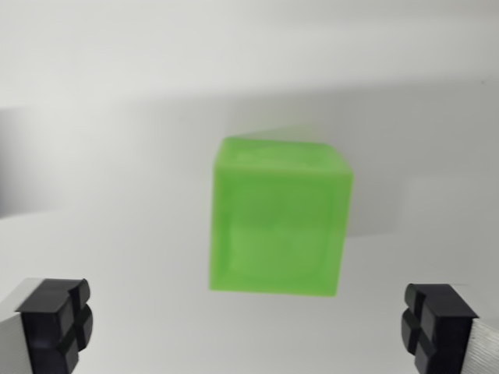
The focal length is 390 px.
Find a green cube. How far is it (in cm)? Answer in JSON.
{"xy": [281, 192], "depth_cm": 14.8}
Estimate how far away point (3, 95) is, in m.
0.191
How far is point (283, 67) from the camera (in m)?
0.187
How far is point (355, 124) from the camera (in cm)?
19.5
